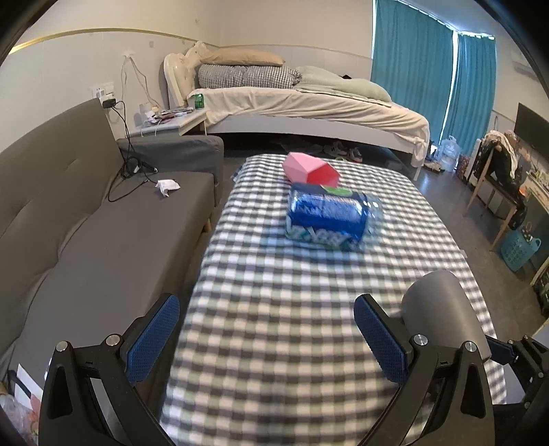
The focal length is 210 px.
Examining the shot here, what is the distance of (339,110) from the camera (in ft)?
4.186

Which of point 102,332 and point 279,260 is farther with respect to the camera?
point 102,332

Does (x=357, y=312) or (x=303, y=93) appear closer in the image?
(x=357, y=312)

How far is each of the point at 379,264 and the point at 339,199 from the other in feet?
0.318

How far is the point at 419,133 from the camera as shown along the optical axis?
1.244 m

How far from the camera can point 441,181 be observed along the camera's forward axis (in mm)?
1648

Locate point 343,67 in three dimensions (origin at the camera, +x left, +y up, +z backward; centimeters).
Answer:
(-104.7, 231.0, -205.8)

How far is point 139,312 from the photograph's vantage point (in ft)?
1.265

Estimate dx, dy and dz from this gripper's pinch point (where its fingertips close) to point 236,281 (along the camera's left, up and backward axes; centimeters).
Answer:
(3.2, -1.3, -8.6)

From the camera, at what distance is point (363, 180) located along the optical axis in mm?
390

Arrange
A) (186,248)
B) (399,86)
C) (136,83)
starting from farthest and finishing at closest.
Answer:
1. (399,86)
2. (136,83)
3. (186,248)

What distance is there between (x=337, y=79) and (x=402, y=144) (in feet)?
3.102

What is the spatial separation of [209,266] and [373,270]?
0.626ft

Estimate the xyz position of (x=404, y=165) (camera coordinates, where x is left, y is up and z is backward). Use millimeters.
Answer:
(-1307, 664, -1617)

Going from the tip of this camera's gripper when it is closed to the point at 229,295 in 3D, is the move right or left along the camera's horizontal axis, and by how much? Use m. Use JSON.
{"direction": "left", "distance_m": 0.038}

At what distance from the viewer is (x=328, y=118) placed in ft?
4.356

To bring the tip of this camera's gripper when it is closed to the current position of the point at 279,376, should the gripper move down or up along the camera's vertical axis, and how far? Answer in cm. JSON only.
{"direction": "down", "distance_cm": 8.1}

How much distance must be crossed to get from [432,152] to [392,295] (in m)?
3.551

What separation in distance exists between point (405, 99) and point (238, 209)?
349.1 cm

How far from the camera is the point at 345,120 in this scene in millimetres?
1316

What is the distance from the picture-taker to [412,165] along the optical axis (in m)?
1.431

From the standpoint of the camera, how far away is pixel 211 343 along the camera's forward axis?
0.166m

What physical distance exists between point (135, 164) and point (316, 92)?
136.9 centimetres

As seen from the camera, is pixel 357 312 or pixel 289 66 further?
pixel 289 66

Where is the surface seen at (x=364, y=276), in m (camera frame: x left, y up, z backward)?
(-0.111, -0.047, -0.221)

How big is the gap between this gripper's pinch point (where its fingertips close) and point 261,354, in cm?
7.4

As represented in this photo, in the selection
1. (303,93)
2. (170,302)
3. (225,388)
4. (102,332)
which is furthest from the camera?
(303,93)
